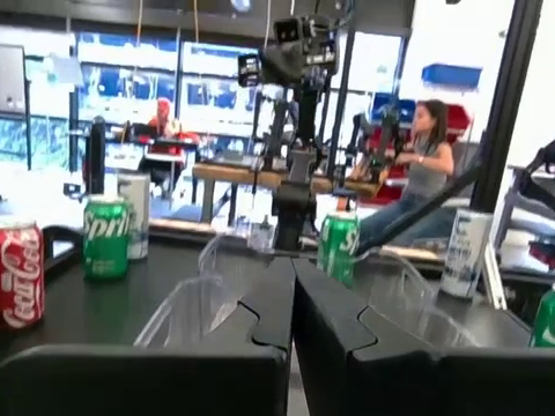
i need the depth for the red can at (x=10, y=274)
I need it in centimeters. Roughly is fine.
Answer:
Approximately 41 cm.
How far is the point at (x=192, y=30) away from the red can at (x=10, y=274) in centimeters? Roughly is fine.
Answer:
Approximately 467 cm.
Determine whether the point at (x=234, y=117) is positioned farther from the camera than the point at (x=261, y=314).
Answer:
Yes.
Between the point at (x=335, y=28) and the point at (x=305, y=343), how far is it in centimeters? Roughly is fine.
Answer:
Approximately 66 cm.
depth from camera for the point at (x=450, y=17)
I need it in centimeters. Roughly is fine.
Answer:
Approximately 444 cm.
Work out how far the point at (x=450, y=17) is from the point at (x=234, y=117). I need it in centimeters. Roughly is fine.
Answer:
Approximately 276 cm.
Give the depth of the point at (x=305, y=343) relative to the camera. I need it in centimeters. Roughly is fine.
Answer:
Approximately 9 cm.
